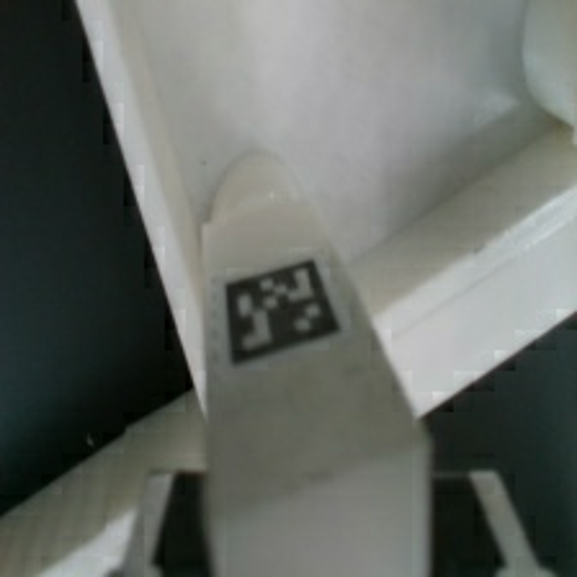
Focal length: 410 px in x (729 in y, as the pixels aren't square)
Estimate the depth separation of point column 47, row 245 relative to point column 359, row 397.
About 7.3 cm
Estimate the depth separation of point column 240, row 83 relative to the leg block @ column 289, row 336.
About 5.6 cm
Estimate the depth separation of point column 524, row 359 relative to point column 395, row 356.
About 4.4 cm
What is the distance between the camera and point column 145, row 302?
About 14.3 cm
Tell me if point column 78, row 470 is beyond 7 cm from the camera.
Yes
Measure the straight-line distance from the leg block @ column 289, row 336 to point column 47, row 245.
About 10.2 cm
